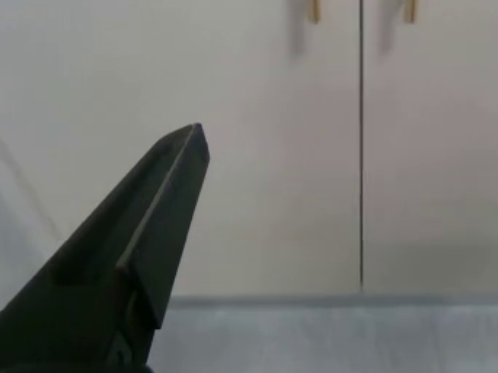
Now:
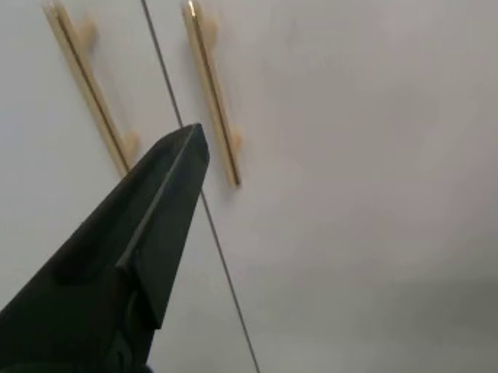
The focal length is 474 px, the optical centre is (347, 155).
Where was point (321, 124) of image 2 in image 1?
out of view
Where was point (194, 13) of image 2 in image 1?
out of view
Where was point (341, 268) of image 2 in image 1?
[473, 123]
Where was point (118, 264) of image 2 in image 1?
on the gripper
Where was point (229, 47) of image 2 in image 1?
out of view
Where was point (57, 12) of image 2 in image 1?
out of view
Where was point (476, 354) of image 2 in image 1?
out of view
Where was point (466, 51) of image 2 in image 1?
out of view
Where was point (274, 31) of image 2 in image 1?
out of view
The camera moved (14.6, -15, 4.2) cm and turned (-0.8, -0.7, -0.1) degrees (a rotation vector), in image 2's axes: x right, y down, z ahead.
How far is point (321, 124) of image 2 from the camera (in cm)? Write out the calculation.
In image 1: out of view, so can't triangulate
Depth by eye: about 33.4 cm
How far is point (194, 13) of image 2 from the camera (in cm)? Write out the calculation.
In image 1: out of view, so can't triangulate
Depth by eye: about 27.0 cm
